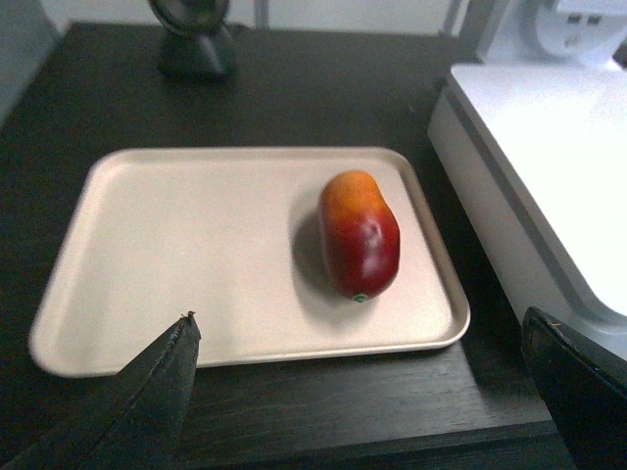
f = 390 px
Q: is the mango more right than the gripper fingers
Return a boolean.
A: true
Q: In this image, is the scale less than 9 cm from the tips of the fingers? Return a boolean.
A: false
